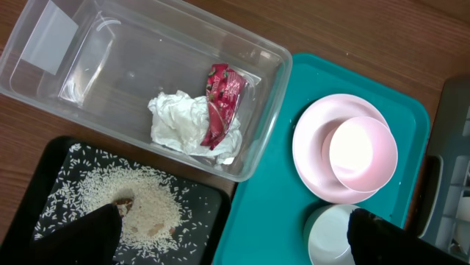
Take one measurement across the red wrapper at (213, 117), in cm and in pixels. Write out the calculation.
Physical size ~ 12.2 cm
Endpoints: (204, 145), (231, 68)
Size in the image = sqrt((231 - 204)**2 + (145 - 68)**2) = 82 px
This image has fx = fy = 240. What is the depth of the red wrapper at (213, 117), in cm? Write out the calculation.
Depth = focal length * physical size / size in the image = 240 * 12.2 / 82 = 35.7 cm
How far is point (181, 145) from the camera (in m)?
0.34
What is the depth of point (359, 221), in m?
0.09
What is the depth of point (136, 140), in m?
0.30
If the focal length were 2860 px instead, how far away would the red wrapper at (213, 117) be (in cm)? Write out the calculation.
Depth = focal length * physical size / size in the image = 2860 * 12.2 / 82 = 425.5 cm
